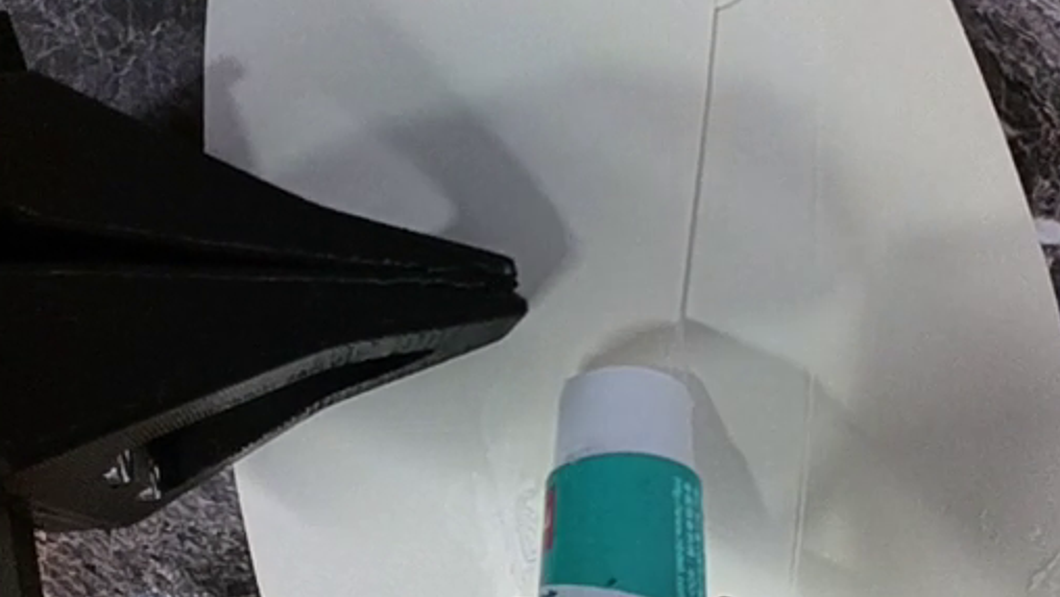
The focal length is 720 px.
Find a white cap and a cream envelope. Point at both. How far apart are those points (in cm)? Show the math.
White cap: pixel (620, 410), depth ≈ 10.2 cm
Cream envelope: pixel (727, 130), depth ≈ 11.2 cm
Difference in the image plane ≈ 4.6 cm
Depth difference = 11.2 − 10.2 = 1.0 cm
Total distance = √(difference in the image plane² + depth difference²) = √(4.6² + 1.0²) = 4.7 cm
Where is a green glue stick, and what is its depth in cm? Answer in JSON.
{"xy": [624, 545], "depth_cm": 8.6}
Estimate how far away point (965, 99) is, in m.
0.110
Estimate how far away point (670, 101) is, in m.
0.112
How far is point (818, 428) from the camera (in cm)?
12.0
